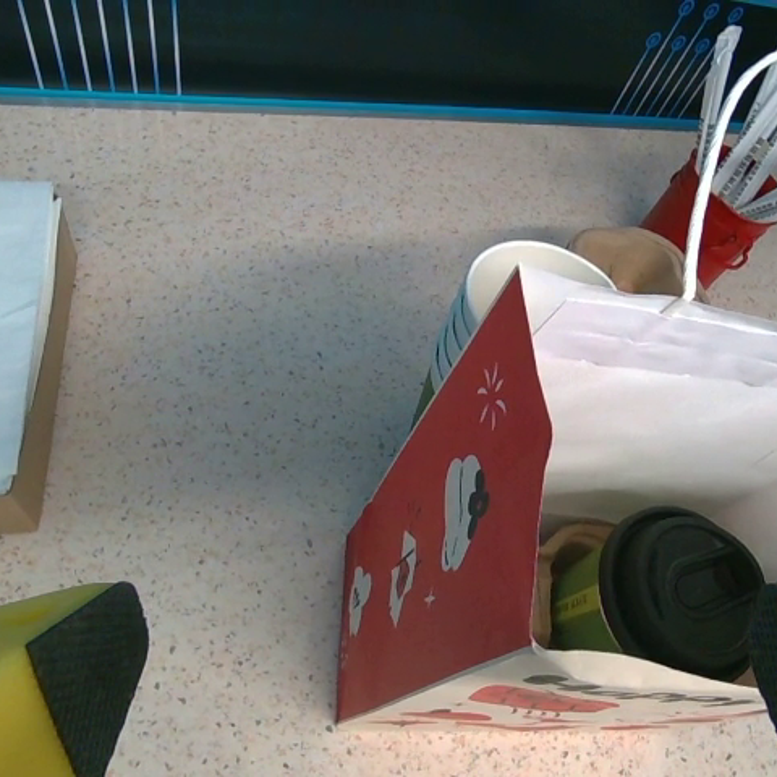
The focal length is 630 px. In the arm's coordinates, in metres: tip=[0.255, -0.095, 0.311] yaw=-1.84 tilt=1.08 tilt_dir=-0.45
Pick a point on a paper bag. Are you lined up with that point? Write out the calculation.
Paper bag: at (455, 488)
Going straight down, the gripper lands at: (274, 745)
Error right in the picture ≈ 0.034 m
Error up in the picture ≈ 0.066 m
Picture right, in the arm's axes = (cos(yaw), sin(yaw)) = (cos(-1.84), sin(-1.84)) = (-0.266, -0.964)
Picture up, in the arm's axes = (-sin(yaw), cos(yaw)) = (0.964, -0.266)
Move = error right × picture right + error up × picture up = 0.034 × (-0.266, -0.964) + 0.066 × (0.964, -0.266) = (0.055, -0.050) m
Target = tip + move = (0.255, -0.095) + (0.055, -0.050) = (0.310, -0.145) m
Distance to move = √(0.055² + (-0.050)²) = 0.074 m
Lined up (within 0.02 m)? 0.074 ≥ 0.02, so no
